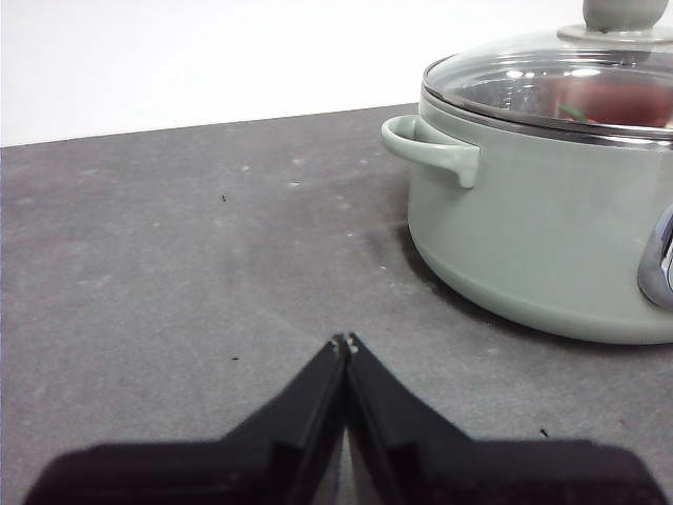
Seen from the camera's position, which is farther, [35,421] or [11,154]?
[11,154]

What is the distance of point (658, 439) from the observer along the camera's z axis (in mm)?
241

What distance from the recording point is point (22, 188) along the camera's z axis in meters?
0.54

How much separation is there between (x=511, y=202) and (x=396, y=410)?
0.649ft

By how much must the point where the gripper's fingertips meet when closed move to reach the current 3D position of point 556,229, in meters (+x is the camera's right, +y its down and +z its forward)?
(0.111, -0.039, 0.118)

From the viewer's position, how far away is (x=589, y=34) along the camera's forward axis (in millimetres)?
291

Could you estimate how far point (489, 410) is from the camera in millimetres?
262

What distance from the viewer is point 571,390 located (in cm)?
27.1

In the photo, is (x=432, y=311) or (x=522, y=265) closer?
(x=522, y=265)

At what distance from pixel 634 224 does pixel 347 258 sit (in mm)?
216

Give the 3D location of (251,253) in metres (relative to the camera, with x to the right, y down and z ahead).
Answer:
(-0.080, 0.000, 0.412)

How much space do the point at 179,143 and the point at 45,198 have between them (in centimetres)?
20.0

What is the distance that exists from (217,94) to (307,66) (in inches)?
5.76

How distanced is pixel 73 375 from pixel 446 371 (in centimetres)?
22.7

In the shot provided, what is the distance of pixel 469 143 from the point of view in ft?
0.88

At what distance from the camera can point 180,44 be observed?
0.68 metres

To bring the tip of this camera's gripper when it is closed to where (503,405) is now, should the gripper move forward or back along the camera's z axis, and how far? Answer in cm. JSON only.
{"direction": "forward", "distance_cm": 13.1}

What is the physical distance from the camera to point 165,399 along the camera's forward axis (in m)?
0.28

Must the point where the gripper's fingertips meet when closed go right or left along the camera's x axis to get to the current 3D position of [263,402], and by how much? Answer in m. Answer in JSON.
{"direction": "left", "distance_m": 0.046}

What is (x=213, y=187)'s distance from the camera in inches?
21.00

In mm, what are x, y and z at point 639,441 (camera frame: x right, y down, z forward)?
(149, 95, 241)

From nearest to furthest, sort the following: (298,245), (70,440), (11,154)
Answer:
(70,440) → (298,245) → (11,154)

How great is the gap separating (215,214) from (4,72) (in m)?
0.41

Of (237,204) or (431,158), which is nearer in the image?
(431,158)

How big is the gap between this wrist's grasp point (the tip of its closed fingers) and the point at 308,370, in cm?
2.7

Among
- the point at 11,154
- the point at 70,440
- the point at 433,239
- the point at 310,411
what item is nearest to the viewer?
the point at 310,411

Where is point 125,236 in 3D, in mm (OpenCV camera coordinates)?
(-201, -16, 441)
